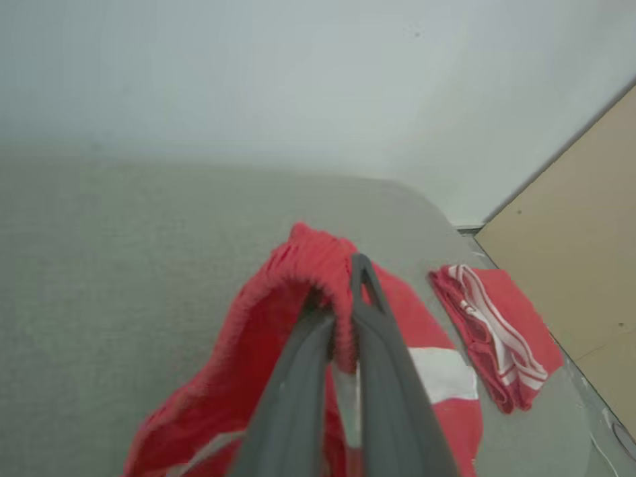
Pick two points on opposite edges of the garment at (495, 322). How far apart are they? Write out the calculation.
Real size ≈ 15.6 cm
Edge pixels: (463, 265), (537, 393)
Apparent size = √((537 − 463)² + (393 − 265)²) = 148 px
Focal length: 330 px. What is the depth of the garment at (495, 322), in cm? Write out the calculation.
Distance = focal length × real size ÷ apparent size = 330 × 15.6 ÷ 148 = 34.8 cm
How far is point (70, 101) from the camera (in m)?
0.37
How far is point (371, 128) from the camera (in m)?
0.64
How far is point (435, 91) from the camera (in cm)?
64.4
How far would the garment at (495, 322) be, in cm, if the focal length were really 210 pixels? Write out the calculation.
Distance = focal length × real size ÷ apparent size = 210 × 15.6 ÷ 148 = 22.1 cm
